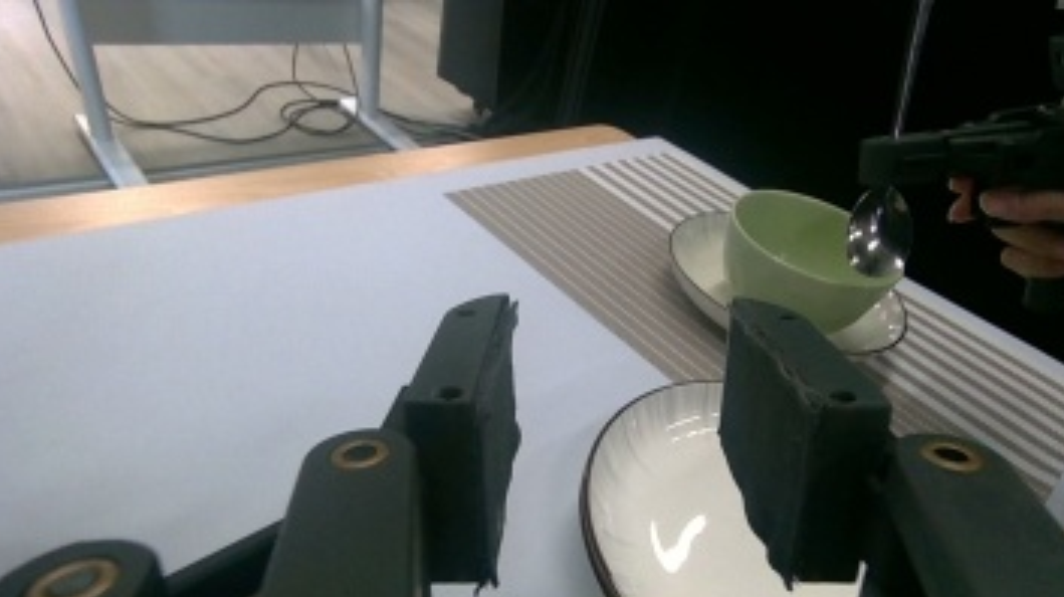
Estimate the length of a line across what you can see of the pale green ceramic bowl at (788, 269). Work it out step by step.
Physical size ≈ 10.7 cm
Opposite edges: (728, 228), (887, 292)
Apparent size = √((887 − 728)² + (292 − 228)²) = 171 px
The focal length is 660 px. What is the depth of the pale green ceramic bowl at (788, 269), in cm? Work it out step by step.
Depth = focal length × physical size ÷ apparent size = 660 × 10.7 ÷ 171 = 41.3 cm
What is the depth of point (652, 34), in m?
1.645
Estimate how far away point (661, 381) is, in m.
0.404
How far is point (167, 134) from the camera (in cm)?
180.0
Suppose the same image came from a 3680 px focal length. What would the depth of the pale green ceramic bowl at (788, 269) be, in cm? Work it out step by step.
Depth = focal length × physical size ÷ apparent size = 3680 × 10.7 ÷ 171 = 230.3 cm
